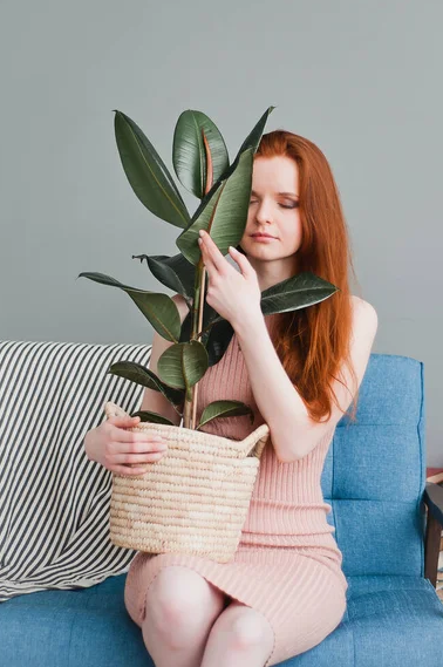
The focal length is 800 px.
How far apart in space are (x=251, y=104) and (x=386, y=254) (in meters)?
0.62

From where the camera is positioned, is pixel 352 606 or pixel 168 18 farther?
pixel 168 18

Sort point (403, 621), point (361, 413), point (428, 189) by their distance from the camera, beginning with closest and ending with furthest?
point (403, 621), point (361, 413), point (428, 189)

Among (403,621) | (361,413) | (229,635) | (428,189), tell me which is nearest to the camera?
(229,635)

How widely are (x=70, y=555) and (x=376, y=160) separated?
4.62 feet

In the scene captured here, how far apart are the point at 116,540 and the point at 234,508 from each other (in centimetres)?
21

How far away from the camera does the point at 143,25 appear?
8.17 ft

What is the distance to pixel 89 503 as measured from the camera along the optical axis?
2.00 m

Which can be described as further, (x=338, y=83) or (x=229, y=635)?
(x=338, y=83)

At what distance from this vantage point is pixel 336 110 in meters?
2.40

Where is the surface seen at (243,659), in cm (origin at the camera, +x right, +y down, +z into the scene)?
(3, 49, 121)

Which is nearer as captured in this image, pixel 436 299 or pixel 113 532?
pixel 113 532

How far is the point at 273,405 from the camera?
1.42 m

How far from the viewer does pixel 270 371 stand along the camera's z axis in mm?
1398

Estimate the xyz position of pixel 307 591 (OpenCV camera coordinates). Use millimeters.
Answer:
(149, 447, 1396)

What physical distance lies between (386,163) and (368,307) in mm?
869

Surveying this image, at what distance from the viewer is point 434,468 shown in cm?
234

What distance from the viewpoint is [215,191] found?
1.34 m

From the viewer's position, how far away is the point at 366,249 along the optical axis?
7.85 ft

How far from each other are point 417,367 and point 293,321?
0.48 m

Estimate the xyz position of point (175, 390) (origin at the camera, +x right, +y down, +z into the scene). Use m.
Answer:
(-0.09, 0.11, 1.49)

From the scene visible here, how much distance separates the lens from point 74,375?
83.1 inches

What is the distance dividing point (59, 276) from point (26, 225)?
7.7 inches
